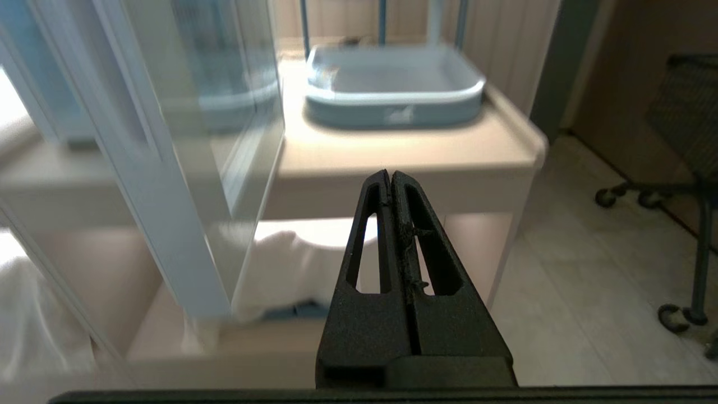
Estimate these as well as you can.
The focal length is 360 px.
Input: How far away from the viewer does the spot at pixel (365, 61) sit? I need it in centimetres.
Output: 88.4 cm
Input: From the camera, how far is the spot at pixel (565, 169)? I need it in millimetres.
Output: 2082 mm
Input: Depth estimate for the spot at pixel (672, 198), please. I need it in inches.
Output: 71.3 in
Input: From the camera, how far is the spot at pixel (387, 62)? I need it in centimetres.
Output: 88.5 cm
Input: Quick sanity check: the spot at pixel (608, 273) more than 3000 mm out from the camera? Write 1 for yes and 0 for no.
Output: 0
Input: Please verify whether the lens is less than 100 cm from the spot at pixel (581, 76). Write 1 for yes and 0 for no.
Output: 0
